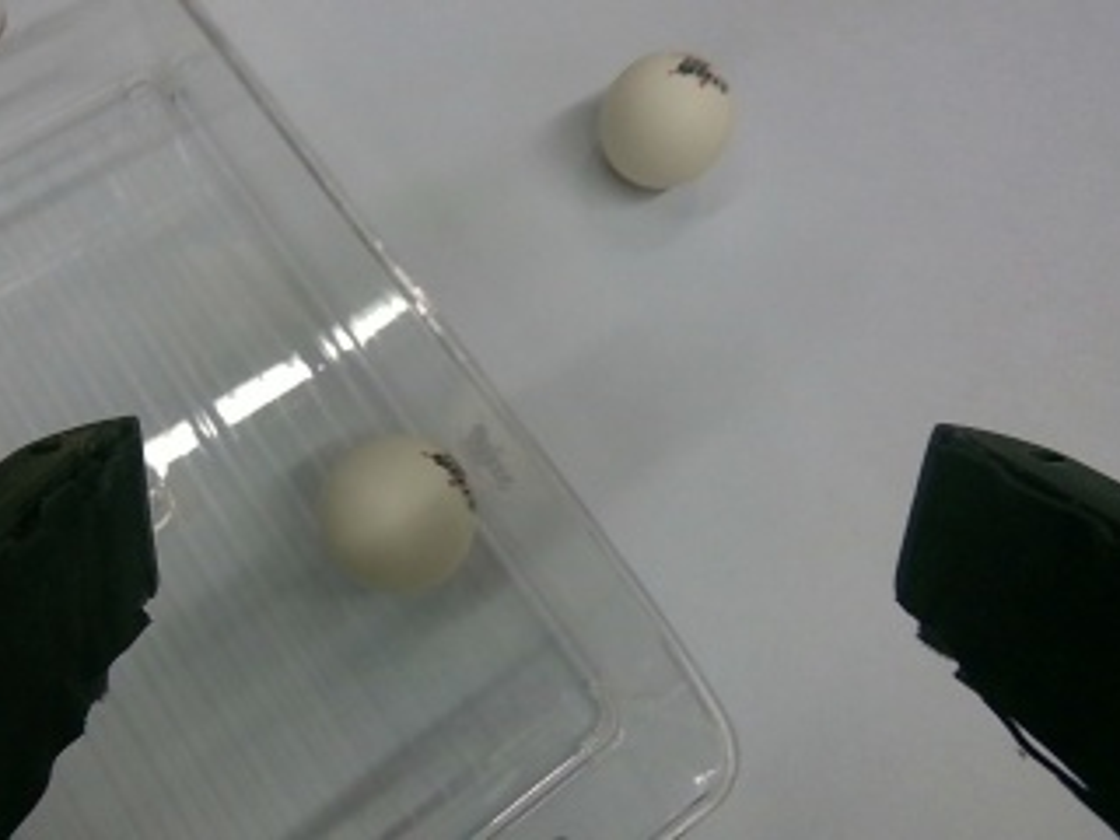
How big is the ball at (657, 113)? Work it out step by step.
Actual size ≈ 3.8 cm
Endpoints: (620, 76), (711, 167)
Size in the image = √((711 − 620)² + (167 − 76)²) = 129 px
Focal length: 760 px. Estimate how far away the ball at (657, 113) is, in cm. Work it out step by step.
Distance from the camera = focal length × actual size / size in the image = 760 × 3.8 / 129 = 22.4 cm
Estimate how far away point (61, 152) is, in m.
0.24
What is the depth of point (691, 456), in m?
0.23
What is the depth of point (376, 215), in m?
0.24
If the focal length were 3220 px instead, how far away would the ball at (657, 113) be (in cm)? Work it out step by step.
Distance from the camera = focal length × actual size / size in the image = 3220 × 3.8 / 129 = 94.9 cm
